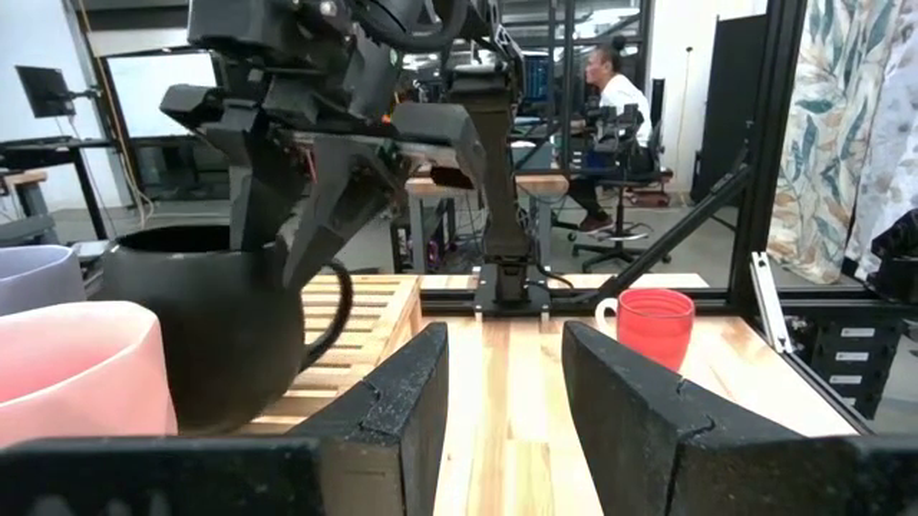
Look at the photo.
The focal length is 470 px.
### If this photo were mirrored left to right, would the black mug seen at [224, 307] end up on the right half?
Yes.

### From the camera's view, to sweep the pink mug seen at [83, 386] away from the gripper, do you sweep to the right?
No.

### For 'the gripper does not have the black mug seen at [224, 307] on its ___ side' to be inaccurate in the camera view, which word goes in the blank, right or left?
Left.

### Suppose a depth sensor read the black mug seen at [224, 307] as exactly as far away as the pink mug seen at [83, 386], and the reading for the pink mug seen at [83, 386] was accurate. Was the reading for the black mug seen at [224, 307] too low or too high?
Too low.

